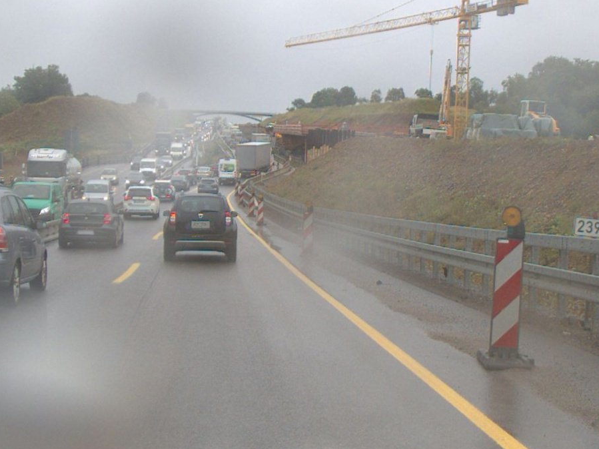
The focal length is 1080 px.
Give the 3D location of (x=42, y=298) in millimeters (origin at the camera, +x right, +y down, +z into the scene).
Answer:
(-3365, 923, 13958)

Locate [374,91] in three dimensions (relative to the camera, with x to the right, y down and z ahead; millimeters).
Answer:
(2059, -3523, 30042)

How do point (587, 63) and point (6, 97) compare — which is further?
point (6, 97)

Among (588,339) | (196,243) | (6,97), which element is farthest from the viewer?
(196,243)

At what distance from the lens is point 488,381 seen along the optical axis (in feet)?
34.8

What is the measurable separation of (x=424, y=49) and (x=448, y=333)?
3731 mm

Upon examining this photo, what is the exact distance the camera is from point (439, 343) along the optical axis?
10698mm

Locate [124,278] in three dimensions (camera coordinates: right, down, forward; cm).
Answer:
(-331, 98, 2026)

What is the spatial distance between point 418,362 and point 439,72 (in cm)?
272

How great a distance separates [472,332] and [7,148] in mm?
6685

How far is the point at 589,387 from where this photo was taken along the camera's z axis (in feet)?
34.0

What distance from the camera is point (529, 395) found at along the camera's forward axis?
10548 mm

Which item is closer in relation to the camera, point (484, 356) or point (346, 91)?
point (484, 356)

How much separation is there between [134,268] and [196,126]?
3.88 m

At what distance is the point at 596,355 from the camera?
1051 centimetres

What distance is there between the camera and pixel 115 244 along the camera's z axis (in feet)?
101

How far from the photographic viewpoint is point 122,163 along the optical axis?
2533cm

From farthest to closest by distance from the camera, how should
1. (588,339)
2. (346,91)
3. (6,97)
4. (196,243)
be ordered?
(346,91), (196,243), (6,97), (588,339)

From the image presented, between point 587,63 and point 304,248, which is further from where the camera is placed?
point 304,248

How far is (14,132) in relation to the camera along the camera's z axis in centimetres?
1384

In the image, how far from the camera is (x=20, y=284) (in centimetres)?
1500

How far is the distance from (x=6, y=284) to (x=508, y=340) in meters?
6.76

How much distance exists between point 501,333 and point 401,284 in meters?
1.06
